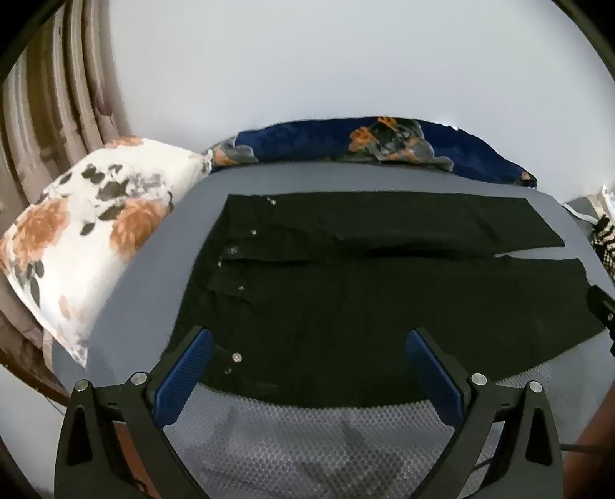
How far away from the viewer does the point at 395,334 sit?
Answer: It's 10.0 in away.
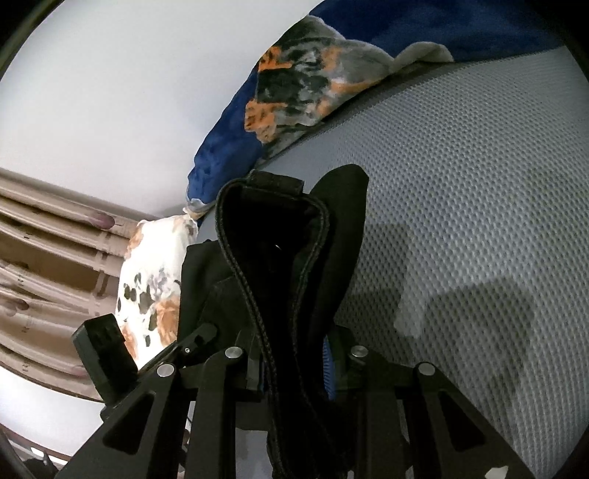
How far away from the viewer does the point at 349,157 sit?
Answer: It's 9.3 in away.
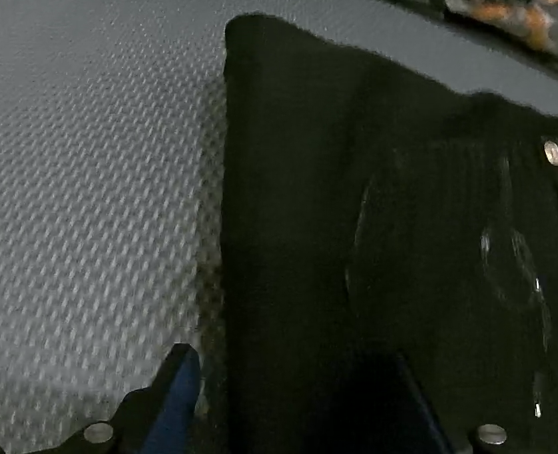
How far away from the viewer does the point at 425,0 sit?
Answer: It's 11.4 in away.
